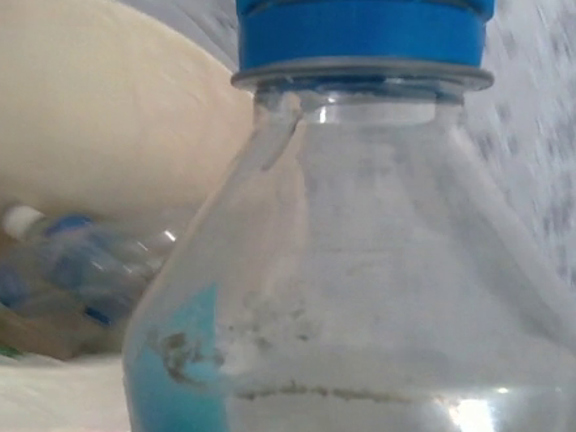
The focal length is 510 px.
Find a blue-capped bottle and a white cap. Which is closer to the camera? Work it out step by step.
Blue-capped bottle: at (332, 403), depth ≈ 4.7 cm
White cap: at (21, 217), depth ≈ 43.4 cm
Compare the depths: 4.7 < 43.4
Closer to the camera: blue-capped bottle
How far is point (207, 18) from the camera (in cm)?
42.5
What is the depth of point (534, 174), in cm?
46.0
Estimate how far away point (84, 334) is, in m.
0.423
